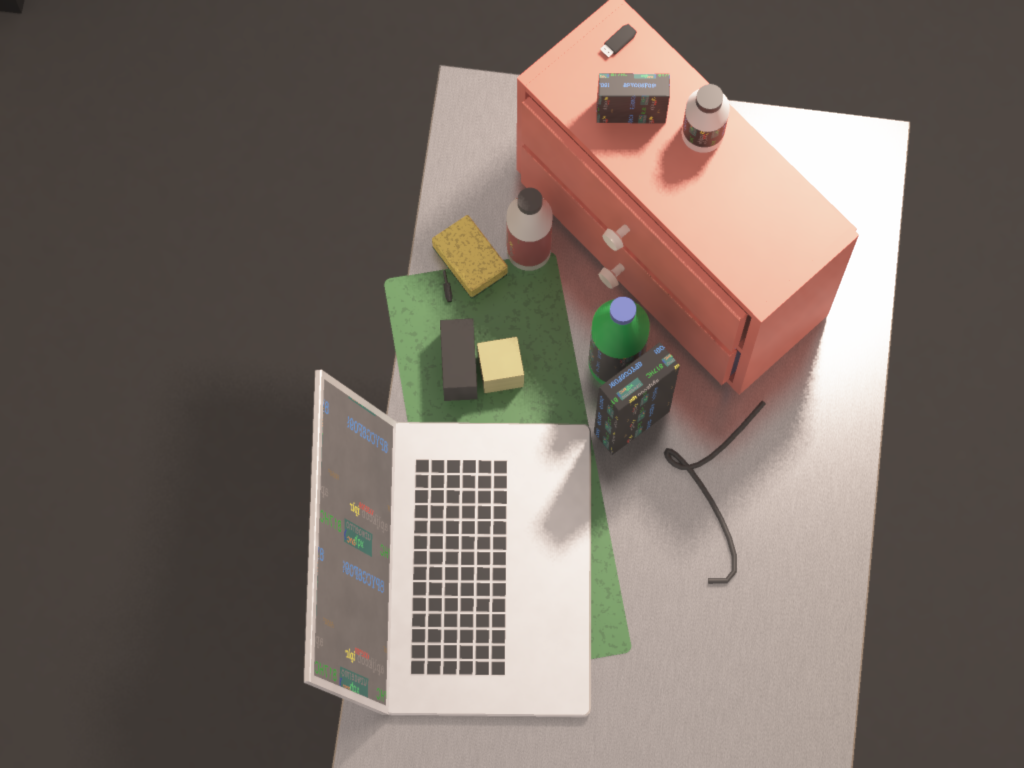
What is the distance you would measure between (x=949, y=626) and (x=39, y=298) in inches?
60.59

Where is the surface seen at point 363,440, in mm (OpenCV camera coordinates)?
(-175, 67, 2862)

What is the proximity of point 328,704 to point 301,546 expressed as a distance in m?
0.253

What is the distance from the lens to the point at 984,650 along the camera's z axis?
147.73 inches

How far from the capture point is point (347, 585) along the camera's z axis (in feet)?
9.116

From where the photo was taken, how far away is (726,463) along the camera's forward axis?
9.718 feet

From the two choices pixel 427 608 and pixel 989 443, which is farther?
pixel 989 443

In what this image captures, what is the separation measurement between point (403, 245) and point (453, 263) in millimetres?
954

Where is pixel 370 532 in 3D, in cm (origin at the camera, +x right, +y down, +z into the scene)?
(-16.6, 17.5, 285.6)

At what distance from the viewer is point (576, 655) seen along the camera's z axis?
9.442ft

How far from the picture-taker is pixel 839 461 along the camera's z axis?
2.963 metres

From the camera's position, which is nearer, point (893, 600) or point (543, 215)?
point (543, 215)

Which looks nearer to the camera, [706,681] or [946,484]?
[706,681]

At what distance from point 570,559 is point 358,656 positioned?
294mm

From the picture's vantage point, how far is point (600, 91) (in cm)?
272.5

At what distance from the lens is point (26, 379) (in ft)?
12.737

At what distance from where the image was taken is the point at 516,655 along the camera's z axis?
9.442 ft
